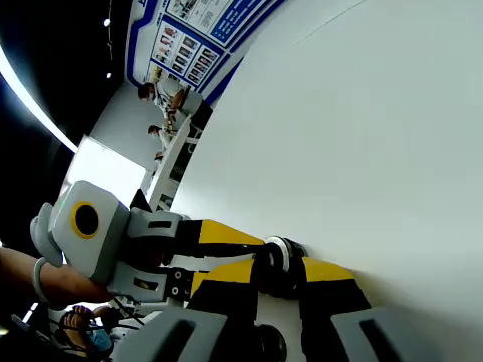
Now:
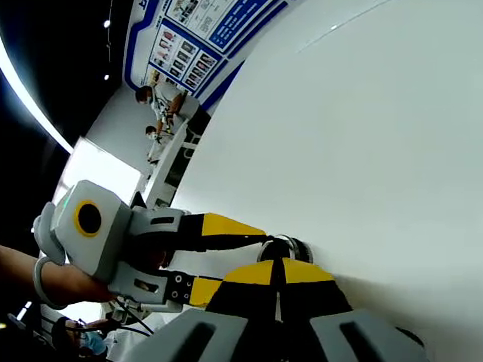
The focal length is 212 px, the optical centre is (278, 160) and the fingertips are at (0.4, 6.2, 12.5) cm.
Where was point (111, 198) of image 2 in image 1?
[109, 199]
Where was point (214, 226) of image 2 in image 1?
[212, 233]
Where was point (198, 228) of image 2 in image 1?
[195, 235]
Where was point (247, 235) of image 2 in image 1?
[246, 244]
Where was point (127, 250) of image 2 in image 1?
[125, 251]
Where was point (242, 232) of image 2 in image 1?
[241, 241]
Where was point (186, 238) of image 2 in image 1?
[183, 244]
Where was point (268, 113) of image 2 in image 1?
[266, 107]
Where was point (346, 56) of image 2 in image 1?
[346, 45]
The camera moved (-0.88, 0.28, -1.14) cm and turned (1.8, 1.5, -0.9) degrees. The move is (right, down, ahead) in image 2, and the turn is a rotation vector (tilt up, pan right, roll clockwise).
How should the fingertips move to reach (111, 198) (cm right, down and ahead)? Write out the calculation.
In image 1: (109, 199)
Lens distortion: too large to triangulate
Estimated depth ≈ 13.7 cm
Right of the camera ≈ -14.1 cm
Down from the camera ≈ 3.3 cm
From the fingertips = (right, down, depth) - fingertips = (-14.1, 3.3, 13.7) - (0.4, 6.2, 12.5) = (-14.5, -2.9, 1.2) cm
Between the fingers? no
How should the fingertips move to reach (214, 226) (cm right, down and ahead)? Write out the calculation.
In image 1: (212, 233)
Lens distortion: too large to triangulate
Estimated depth ≈ 14.3 cm
Right of the camera ≈ -4.6 cm
Down from the camera ≈ 4.8 cm
From the fingertips = (right, down, depth) - fingertips = (-4.6, 4.8, 14.3) - (0.4, 6.2, 12.5) = (-5.0, -1.4, 1.8) cm
Between the fingers? no
